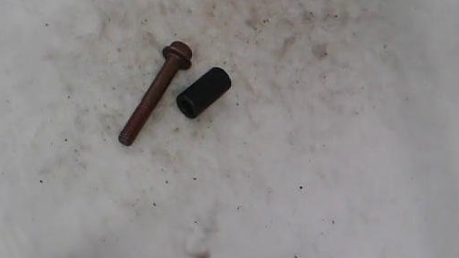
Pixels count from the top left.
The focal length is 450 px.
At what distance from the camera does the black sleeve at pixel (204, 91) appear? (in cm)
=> It's roughly 28 centimeters from the lens.
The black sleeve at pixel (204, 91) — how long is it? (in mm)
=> Roughly 38 millimeters.
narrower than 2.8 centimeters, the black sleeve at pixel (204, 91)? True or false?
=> true
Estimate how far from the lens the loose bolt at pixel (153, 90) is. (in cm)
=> I'd estimate 27 centimeters.
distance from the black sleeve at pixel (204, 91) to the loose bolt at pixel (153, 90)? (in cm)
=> About 3 centimeters apart.
